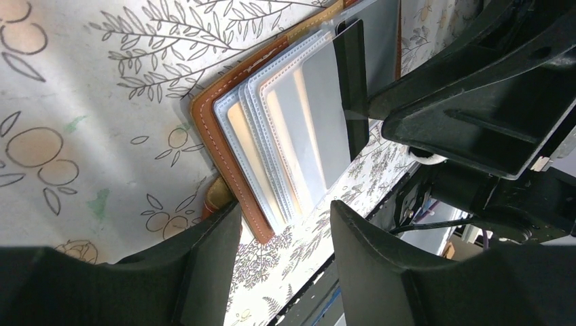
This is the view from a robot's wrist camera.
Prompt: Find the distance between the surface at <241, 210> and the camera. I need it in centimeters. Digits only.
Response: 14.9

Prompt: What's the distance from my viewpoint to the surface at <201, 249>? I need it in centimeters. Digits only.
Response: 8.2

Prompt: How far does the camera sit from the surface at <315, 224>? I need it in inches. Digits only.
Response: 8.8

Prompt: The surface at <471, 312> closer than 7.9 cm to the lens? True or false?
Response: true

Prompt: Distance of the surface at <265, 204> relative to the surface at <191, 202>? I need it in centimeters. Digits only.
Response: 4.2

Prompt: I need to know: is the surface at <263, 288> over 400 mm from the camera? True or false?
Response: false

